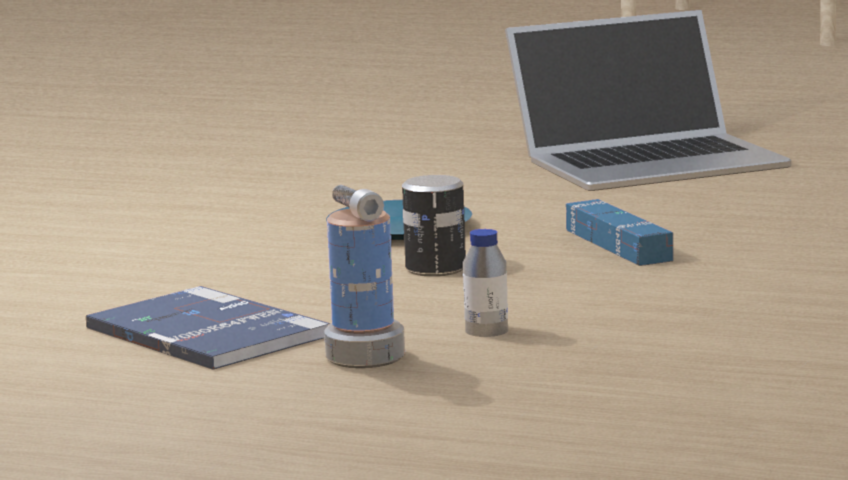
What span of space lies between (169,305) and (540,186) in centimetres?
75.1

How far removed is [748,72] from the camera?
13.128ft

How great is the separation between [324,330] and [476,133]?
1095 millimetres

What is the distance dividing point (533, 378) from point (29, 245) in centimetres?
89.2

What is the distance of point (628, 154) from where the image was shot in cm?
333.2

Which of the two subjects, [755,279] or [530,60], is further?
[530,60]

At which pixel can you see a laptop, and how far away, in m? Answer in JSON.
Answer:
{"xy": [626, 102], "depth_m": 3.420}

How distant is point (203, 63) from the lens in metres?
4.298

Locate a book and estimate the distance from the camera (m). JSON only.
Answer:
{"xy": [207, 327], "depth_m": 2.539}

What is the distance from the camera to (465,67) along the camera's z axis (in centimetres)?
415.3

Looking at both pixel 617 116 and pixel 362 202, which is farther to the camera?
pixel 617 116

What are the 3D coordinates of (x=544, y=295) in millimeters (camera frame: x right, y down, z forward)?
(139, 64, 2670)

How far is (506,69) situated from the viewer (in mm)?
4118

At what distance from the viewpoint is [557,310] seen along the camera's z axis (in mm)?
2607

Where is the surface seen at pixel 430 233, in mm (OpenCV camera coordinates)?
(8, -8, 2751)

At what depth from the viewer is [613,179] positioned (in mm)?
3183

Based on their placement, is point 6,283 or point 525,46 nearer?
point 6,283

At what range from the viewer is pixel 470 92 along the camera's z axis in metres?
3.916

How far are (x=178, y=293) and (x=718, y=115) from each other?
1.094 meters
